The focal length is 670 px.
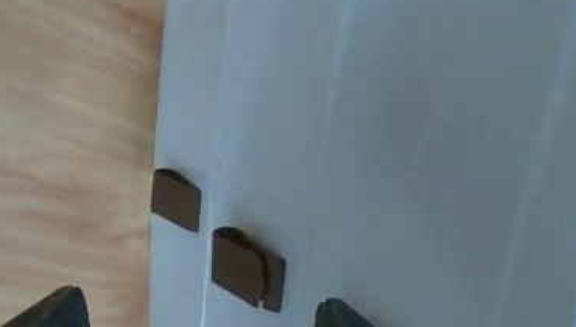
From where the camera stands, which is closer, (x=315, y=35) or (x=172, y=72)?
(x=315, y=35)

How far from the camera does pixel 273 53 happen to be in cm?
23.6

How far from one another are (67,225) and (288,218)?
6.11 inches

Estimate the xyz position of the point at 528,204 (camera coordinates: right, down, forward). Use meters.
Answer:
(0.048, 0.009, 0.140)

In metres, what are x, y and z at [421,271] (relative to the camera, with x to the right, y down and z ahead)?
(0.033, 0.027, 0.170)

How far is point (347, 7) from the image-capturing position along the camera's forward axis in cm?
20.3

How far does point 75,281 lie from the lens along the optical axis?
1.125 ft

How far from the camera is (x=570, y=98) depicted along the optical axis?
0.434ft

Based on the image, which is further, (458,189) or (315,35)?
(315,35)

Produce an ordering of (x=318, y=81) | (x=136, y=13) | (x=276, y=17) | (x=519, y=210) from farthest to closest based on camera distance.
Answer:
(x=136, y=13) > (x=276, y=17) > (x=318, y=81) > (x=519, y=210)

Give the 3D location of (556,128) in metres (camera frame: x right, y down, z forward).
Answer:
(0.051, -0.006, 0.135)

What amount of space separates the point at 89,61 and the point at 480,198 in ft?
0.724

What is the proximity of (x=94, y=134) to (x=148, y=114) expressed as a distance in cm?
2.9

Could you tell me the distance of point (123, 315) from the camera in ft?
1.192

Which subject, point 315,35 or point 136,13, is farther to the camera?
point 136,13

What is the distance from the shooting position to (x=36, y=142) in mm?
313

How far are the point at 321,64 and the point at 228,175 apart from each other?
7.4 cm

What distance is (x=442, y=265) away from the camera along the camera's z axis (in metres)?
0.163

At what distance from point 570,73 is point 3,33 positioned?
24.4 cm

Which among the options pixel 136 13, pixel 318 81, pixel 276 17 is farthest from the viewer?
pixel 136 13

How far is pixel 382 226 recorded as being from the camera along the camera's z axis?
18.4 cm

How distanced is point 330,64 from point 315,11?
0.067 feet

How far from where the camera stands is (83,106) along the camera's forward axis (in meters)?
0.320
